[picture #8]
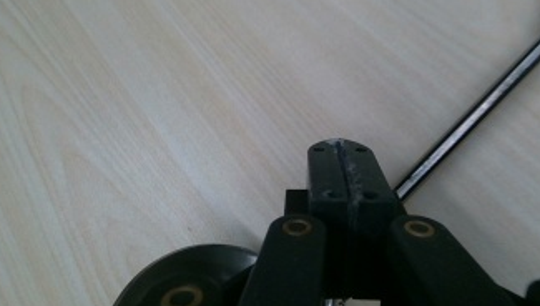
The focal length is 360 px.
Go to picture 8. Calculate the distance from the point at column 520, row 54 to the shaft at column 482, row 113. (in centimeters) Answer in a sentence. It's about 2.9 centimetres.
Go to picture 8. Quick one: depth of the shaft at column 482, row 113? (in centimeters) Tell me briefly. Maybe 12.4 centimetres.
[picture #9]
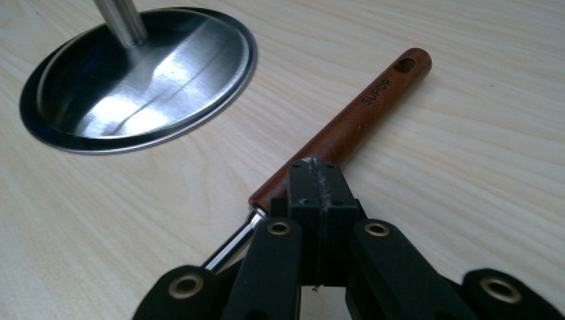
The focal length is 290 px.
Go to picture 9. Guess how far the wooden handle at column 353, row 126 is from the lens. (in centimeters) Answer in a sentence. It's roughly 13.1 centimetres from the lens.
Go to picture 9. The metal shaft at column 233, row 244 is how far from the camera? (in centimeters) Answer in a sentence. I'd say 11.6 centimetres.
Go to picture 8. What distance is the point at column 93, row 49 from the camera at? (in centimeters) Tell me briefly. Looks like 17.4 centimetres.
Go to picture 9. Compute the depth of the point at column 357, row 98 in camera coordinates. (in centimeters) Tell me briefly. 14.4 centimetres, roughly.
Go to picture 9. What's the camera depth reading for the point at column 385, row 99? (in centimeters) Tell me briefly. 14.1 centimetres from the camera.
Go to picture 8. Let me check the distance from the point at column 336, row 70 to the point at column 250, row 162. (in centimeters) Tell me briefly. Somewhere around 5.0 centimetres.
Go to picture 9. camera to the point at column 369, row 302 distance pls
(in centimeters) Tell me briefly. Around 6.1 centimetres.
